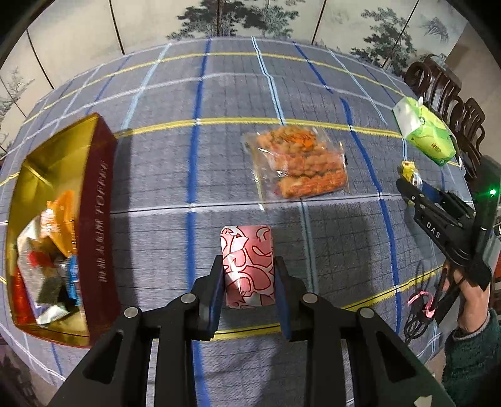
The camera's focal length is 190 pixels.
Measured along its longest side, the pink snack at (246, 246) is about 48 millimetres.
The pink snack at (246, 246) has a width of 29 millimetres.
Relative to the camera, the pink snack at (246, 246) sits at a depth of 110 millimetres.
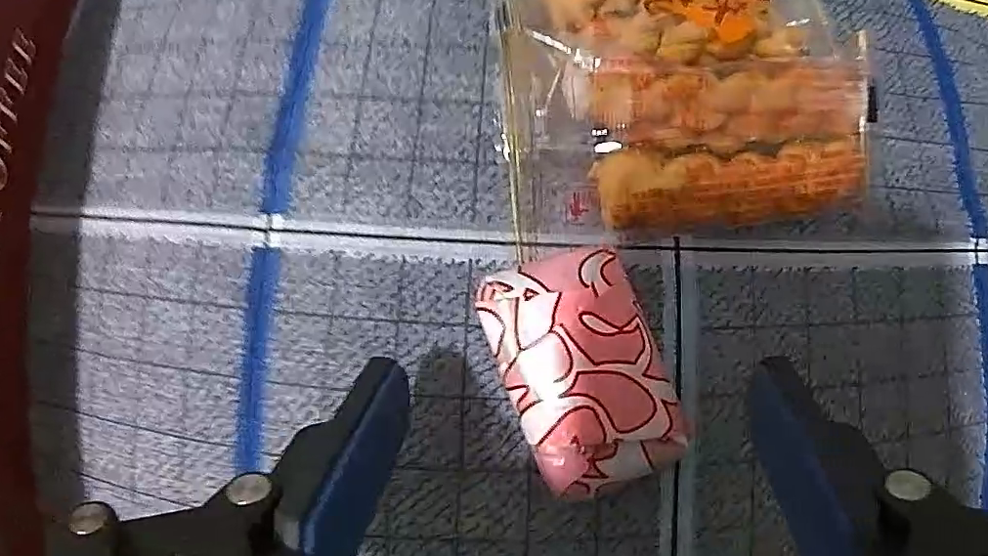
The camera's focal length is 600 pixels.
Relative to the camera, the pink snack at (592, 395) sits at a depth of 115 millimetres.
